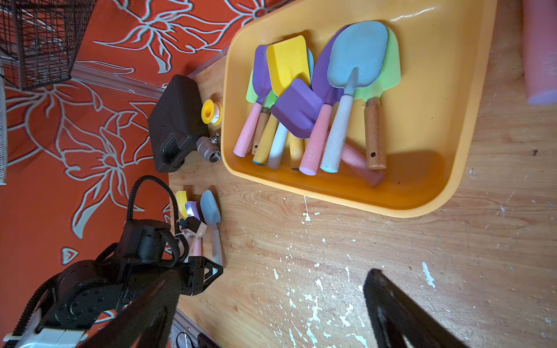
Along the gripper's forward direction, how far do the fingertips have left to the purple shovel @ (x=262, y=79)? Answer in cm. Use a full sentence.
Projected onto the approach axis, the distance from the fingertips to the purple shovel @ (x=262, y=79) comes to 34.9 centimeters.
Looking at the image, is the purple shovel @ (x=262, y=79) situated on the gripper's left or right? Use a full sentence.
Aligning the TCP with the purple shovel @ (x=262, y=79) requires a shift to the left.
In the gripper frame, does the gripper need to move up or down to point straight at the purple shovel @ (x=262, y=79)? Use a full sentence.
To aim directly at the purple shovel @ (x=262, y=79), the end effector must shift, in its own frame, up.
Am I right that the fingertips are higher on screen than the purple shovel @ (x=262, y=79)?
No.
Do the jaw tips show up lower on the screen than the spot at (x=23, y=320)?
No.
